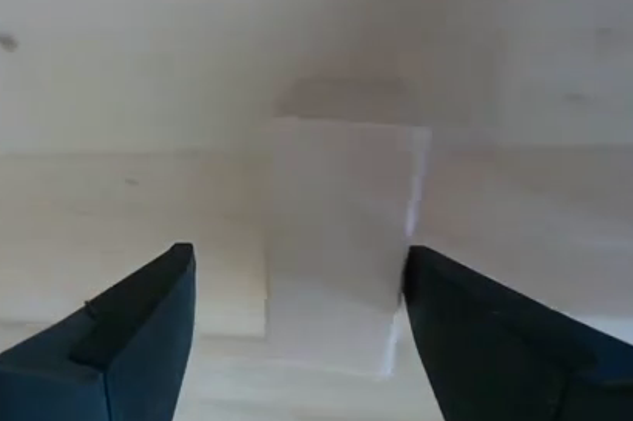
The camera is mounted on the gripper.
Does a 0.6 inches opening suffice to grasp the tan block across its width? True or false?
Answer: false
